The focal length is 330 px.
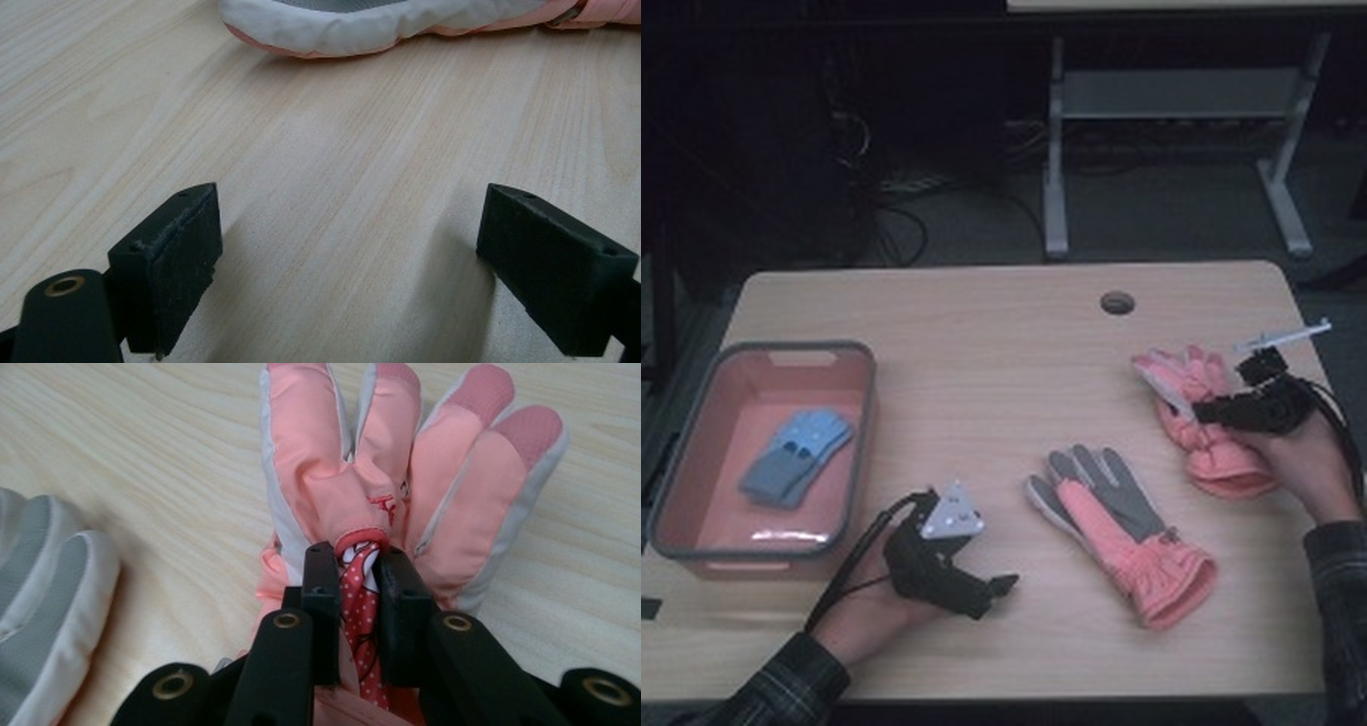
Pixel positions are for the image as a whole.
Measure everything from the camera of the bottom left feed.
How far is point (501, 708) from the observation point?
4.8 cm

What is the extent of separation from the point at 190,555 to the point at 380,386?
0.12 meters

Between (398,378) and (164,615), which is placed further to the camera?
(164,615)

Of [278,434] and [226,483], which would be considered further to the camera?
[226,483]

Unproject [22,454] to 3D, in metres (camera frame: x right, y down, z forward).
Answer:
(-0.199, -0.060, 0.218)

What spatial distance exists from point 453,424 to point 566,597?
8.3 centimetres

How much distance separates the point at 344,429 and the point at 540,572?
0.10m

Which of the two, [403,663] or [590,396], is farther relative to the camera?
[590,396]

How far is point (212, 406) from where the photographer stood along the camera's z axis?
20.6cm

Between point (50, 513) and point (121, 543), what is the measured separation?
0.03 meters

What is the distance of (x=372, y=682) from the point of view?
8.3 cm

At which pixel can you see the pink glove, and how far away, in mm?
(355, 499), 88 mm

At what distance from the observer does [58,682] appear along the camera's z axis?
129 mm

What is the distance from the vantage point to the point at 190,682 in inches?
2.20

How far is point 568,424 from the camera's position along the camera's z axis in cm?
15.5

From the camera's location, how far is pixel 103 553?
0.489 ft

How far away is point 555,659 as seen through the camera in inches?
4.65

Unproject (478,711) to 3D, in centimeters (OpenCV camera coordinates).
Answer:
(2.3, 2.5, 4.8)
